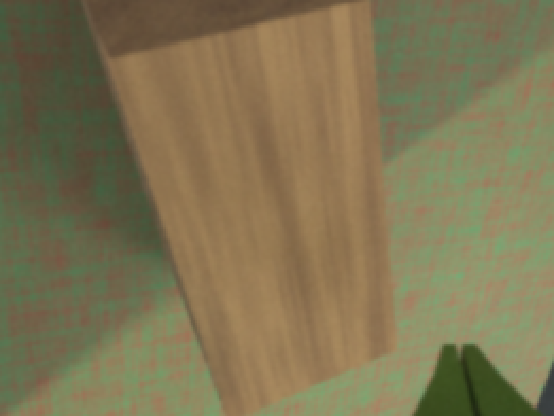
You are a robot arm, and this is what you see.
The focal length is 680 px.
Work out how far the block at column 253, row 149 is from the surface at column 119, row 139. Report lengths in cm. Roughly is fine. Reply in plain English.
The real-world distance between the block at column 253, row 149 and the surface at column 119, row 139 is approximately 6 cm.
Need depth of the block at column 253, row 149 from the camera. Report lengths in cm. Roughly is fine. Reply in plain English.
The block at column 253, row 149 has a depth from the camera of 10 cm.
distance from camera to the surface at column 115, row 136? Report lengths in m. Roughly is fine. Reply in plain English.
Looking through the camera, the surface at column 115, row 136 is about 0.15 m away.
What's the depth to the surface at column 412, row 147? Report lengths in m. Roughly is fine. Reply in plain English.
The surface at column 412, row 147 appears at a camera distance of 0.17 m.
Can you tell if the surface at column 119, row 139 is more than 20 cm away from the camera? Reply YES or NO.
NO
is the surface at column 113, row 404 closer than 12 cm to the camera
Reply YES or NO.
NO
